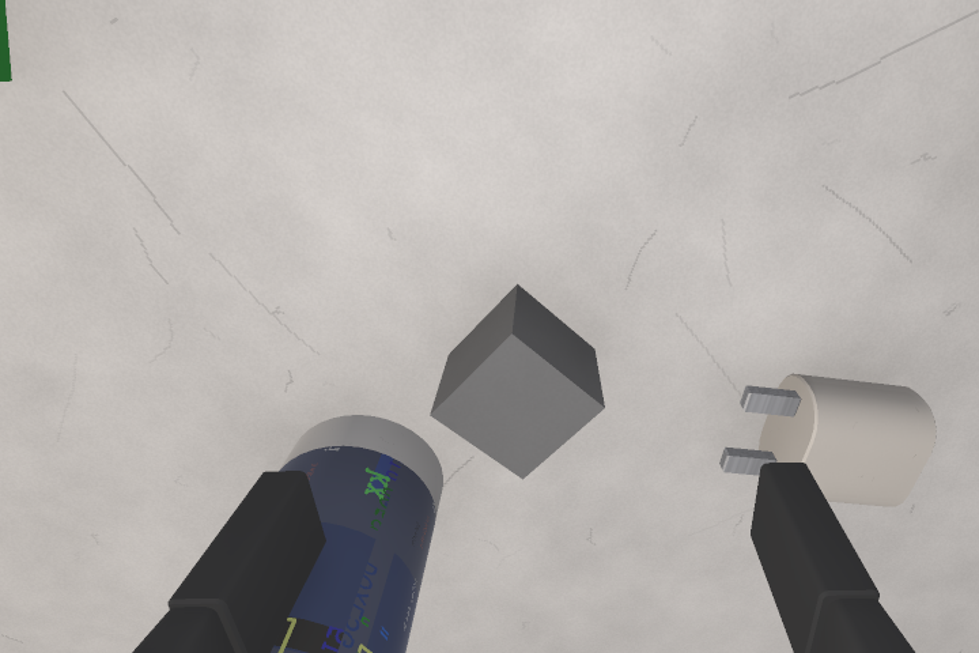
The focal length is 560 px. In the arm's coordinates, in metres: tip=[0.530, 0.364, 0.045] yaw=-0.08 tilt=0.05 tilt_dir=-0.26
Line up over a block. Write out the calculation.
Block: at (520, 384)
Going straight down, the gripper lands at: (535, 436)
Gap right in the image ≈ -0.003 m
Gap up in the image ≈ 0.016 m
Image right, in the arm's axes = (cos(yaw), sin(yaw)) = (cos(-0.08), sin(-0.08)) = (0.997, -0.080)
Image up, in the arm's axes = (-sin(yaw), cos(yaw)) = (0.080, 0.997)
Move = gap right · image right + gap up · image up = -0.003 · (0.997, -0.080) + 0.016 · (0.080, 0.997) = (-0.002, 0.016) m
Goal = tip + move = (0.530, 0.364) + (-0.002, 0.016) = (0.528, 0.380) m
Length of the move = √((-0.002)² + 0.016²) = 0.016 m
Already lined up (within 0.02 m)? 0.016 < 0.02, so yes
